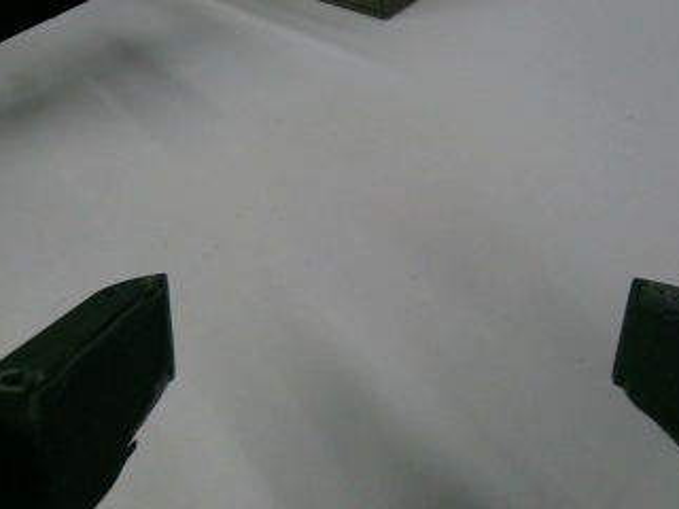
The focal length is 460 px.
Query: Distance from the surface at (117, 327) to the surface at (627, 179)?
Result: Around 183 millimeters.
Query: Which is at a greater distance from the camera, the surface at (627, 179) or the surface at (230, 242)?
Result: The surface at (230, 242).
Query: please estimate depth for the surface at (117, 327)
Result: Around 70 millimeters.
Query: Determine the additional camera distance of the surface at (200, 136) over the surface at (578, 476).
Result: Around 149 millimeters.
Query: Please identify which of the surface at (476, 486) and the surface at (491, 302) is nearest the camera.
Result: The surface at (476, 486).
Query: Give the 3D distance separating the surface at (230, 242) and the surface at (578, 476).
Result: Around 158 millimeters.
